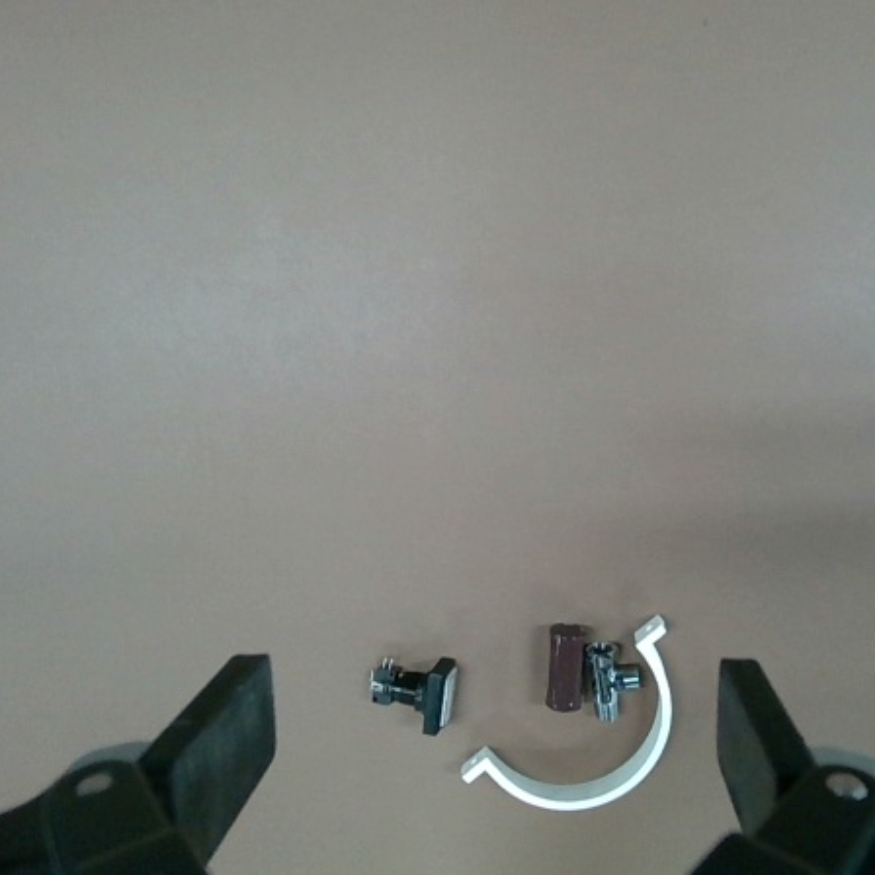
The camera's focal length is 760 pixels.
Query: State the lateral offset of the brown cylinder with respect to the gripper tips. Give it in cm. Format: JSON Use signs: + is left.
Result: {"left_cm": -2.7}
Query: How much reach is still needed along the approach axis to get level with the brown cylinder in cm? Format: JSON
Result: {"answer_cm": 40.0}
